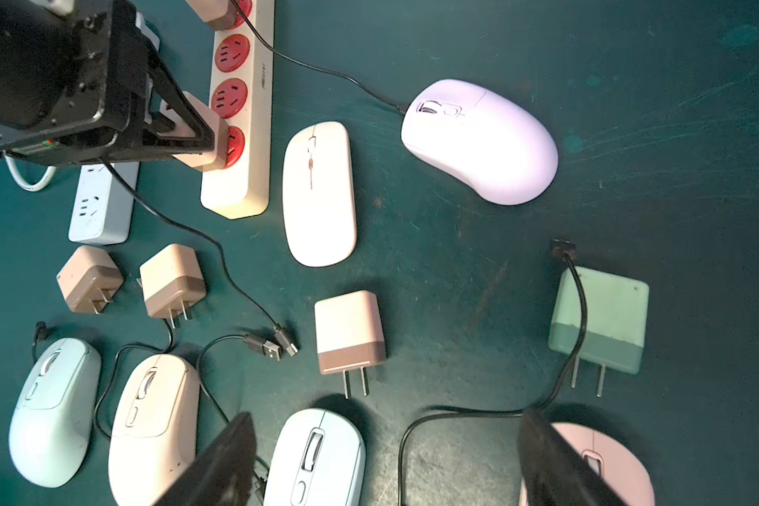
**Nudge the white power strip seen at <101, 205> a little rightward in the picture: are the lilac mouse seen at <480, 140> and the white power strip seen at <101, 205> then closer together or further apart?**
Closer together.

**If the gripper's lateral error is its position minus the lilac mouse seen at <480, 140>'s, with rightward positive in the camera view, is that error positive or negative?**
Negative.

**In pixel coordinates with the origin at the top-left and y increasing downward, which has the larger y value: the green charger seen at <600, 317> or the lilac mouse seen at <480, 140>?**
The green charger.

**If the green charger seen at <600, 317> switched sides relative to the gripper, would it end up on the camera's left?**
Yes.

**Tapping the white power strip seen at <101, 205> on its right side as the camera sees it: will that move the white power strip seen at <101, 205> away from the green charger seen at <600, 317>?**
Yes.

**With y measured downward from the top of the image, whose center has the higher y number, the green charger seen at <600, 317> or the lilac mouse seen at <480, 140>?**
The green charger.

